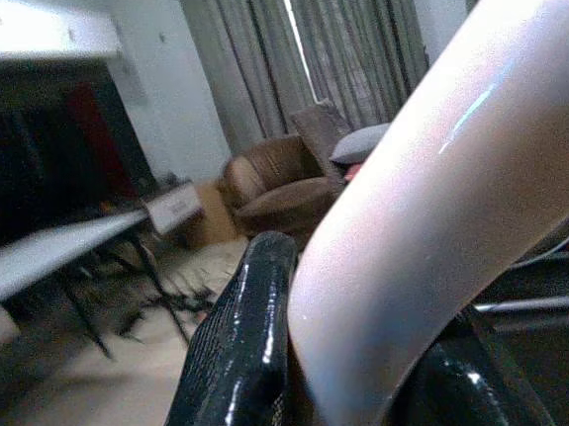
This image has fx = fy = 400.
[request] how far between pixel (x=388, y=224) and pixel (x=186, y=383)
I need it in centimeters. No need to be exact. Answer in JSON.
[reply] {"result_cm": 4}
[request] Depth estimate for pixel (x=291, y=383), please. I need it in centimeters. No need to be exact. Answer in JSON.
[reply] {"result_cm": 6}
[request] If I'm looking through this camera, how far away is pixel (x=372, y=379) in centimeters? No need to be exact. Answer in JSON.
[reply] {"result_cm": 6}
[request] What's the depth to pixel (x=327, y=236) in centimeters? No need to be exact. Answer in JSON.
[reply] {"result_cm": 6}
[request] What's the distance to pixel (x=186, y=383) from the camera position in centimeters? No need to be exact. Answer in JSON.
[reply] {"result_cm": 6}
